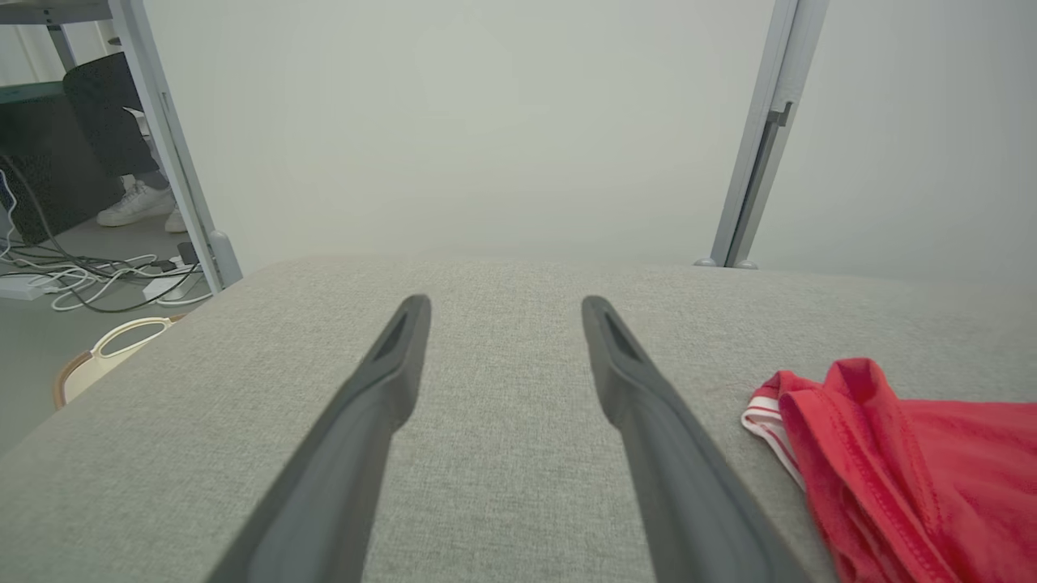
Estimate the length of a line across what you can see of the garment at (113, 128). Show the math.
True size ≈ 40.0 cm
Opposite edges: (90, 61), (129, 174)
Size in the image = √((129 − 90)² + (174 − 61)²) = 120 px
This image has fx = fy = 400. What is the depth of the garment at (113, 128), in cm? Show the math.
Depth = focal length × true size ÷ size in the image = 400 × 40.0 ÷ 120 = 133.3 cm
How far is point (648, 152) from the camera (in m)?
0.64
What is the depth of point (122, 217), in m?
1.44
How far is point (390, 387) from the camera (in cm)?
7.5
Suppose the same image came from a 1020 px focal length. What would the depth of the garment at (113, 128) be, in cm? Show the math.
Depth = focal length × true size ÷ size in the image = 1020 × 40.0 ÷ 120 = 340.0 cm
